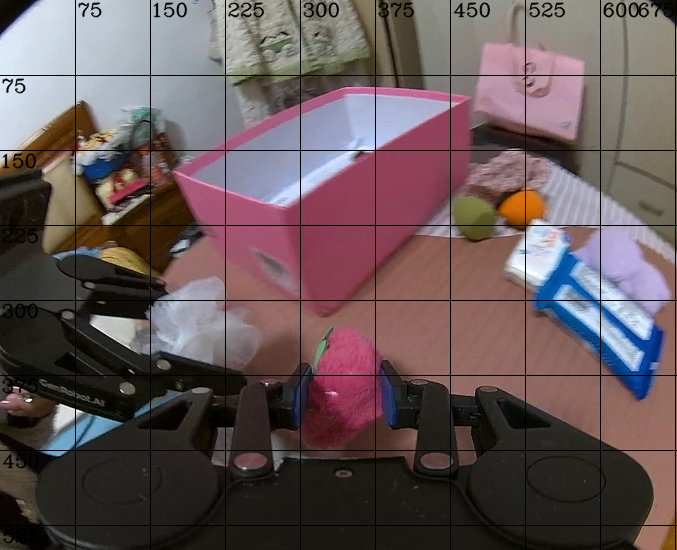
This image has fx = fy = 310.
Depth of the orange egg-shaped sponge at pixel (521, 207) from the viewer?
The depth is 0.270 m.
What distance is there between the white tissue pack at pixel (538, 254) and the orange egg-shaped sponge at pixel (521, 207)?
0.062 m or so.
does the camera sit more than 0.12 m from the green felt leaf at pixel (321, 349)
yes
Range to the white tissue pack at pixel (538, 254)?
Roughly 0.236 m.
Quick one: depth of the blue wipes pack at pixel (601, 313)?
Approximately 0.184 m.
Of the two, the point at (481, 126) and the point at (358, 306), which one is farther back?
The point at (481, 126) is deeper.
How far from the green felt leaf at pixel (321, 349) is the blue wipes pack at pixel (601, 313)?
Around 0.213 m, point to point.
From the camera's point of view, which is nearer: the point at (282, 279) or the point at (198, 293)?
The nearer one is the point at (198, 293).
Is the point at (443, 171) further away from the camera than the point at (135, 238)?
no
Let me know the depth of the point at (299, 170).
0.419 m, roughly.
